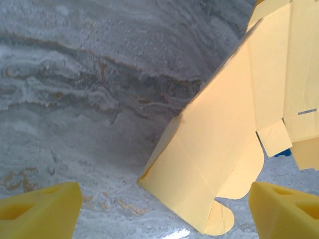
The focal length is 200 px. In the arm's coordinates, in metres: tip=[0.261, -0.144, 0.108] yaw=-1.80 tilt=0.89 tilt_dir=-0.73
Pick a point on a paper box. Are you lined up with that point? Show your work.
Paper box: pixel (224, 140)
Spot straight below the gripper: (110, 187)
Error right in the image ≈ 0.089 m
Error up in the image ≈ 0.042 m
Image right, in the arm's axes = (cos(yaw), sin(yaw)) = (cos(-1.80), sin(-1.80)) = (-0.227, -0.974)
Image up, in the arm's axes = (-sin(yaw), cos(yaw)) = (0.974, -0.227)
Move = error right × image right + error up × image up = 0.089 × (-0.227, -0.974) + 0.042 × (0.974, -0.227) = (0.021, -0.096) m
New position = tip + move = (0.261, -0.144) + (0.021, -0.096) = (0.282, -0.240) m
Distance to move = √(0.021² + (-0.096)²) = 0.098 m
Lined up (within 0.02 m)? 0.098 ≥ 0.02, so no
